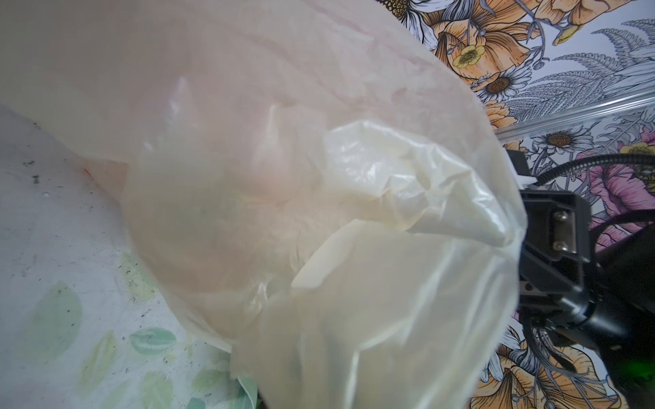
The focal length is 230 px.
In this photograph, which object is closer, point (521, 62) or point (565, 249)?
point (565, 249)

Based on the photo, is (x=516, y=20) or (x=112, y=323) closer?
(x=112, y=323)

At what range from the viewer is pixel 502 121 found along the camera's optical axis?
750 millimetres

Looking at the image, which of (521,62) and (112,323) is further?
(521,62)

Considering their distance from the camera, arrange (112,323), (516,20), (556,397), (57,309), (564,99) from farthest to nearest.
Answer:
1. (564,99)
2. (556,397)
3. (516,20)
4. (112,323)
5. (57,309)

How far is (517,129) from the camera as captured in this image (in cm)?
75.4

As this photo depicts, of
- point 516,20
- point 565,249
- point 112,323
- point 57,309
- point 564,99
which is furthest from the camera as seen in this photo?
point 564,99

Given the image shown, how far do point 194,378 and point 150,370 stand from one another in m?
0.042

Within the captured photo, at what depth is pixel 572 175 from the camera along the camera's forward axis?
0.652 metres

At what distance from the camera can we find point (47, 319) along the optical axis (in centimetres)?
15.9

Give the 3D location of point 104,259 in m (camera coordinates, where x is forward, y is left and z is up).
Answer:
(0.186, 0.173, -0.048)

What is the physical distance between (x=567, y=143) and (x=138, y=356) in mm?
1050

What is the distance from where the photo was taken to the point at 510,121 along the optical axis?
74.6cm

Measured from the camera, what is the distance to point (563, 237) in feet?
0.417

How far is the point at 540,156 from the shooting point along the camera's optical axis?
2.336 feet

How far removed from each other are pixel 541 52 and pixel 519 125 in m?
0.261

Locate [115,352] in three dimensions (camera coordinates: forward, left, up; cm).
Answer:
(18.3, 16.2, -11.7)

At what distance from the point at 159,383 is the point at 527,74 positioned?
0.907 meters

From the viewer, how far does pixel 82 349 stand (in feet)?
0.557

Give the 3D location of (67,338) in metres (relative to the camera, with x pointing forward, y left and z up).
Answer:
(0.165, 0.181, -0.095)

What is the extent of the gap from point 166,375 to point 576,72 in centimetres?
97.3

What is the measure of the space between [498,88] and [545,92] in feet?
0.430

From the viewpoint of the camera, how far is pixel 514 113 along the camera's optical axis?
713 millimetres
